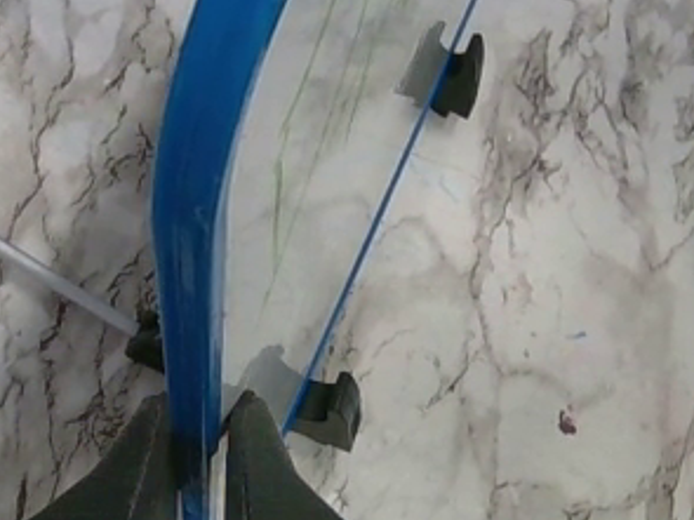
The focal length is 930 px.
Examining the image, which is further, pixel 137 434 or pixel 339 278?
pixel 339 278

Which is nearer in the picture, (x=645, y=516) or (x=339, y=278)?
(x=339, y=278)

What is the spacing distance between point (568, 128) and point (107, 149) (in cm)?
20.2

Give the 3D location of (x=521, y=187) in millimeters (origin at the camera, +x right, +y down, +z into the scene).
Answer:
(67, -28, 373)

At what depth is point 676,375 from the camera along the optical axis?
1.270 ft

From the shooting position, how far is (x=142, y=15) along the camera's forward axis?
0.304m

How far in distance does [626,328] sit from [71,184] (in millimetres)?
227

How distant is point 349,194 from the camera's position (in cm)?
32.4

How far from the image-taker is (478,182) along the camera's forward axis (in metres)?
0.361

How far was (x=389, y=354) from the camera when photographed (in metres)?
0.316

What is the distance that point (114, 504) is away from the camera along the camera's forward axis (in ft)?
0.307

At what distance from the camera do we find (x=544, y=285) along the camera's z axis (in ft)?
1.193

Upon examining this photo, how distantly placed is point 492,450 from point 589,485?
0.045 metres

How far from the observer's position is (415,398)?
12.43 inches

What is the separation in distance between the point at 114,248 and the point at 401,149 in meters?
0.120

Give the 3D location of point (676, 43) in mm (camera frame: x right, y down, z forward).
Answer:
(154, -101, 456)

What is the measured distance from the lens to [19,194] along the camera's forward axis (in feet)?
0.866

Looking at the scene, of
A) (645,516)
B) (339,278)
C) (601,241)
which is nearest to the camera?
(339,278)

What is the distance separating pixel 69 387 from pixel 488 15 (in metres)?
0.237

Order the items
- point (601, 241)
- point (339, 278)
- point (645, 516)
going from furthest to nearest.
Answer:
point (601, 241), point (645, 516), point (339, 278)

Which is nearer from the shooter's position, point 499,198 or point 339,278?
point 339,278

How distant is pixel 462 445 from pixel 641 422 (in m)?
0.088

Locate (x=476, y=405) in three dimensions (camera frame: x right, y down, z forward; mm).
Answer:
(45, 51, 329)
